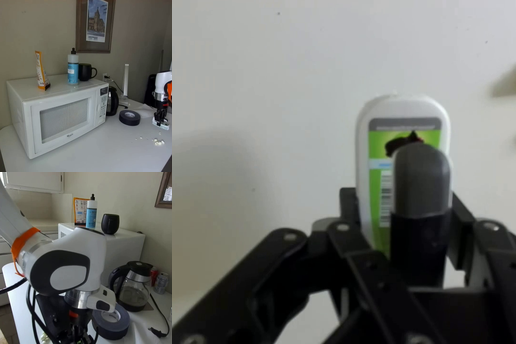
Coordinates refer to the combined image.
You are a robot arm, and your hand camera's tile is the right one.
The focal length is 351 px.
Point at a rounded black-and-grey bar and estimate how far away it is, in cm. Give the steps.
Position in the image: (420, 186)
Edges: (391, 211), (451, 214)
Size in the image = √((451 − 391)² + (214 − 211)²) = 60 px
Real size ≈ 2.1 cm
Distance = focal length × real size ÷ size in the image = 351 × 2.1 ÷ 60 = 12.3 cm
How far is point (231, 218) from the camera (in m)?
0.23
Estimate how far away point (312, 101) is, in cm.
21.5
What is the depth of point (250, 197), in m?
0.23
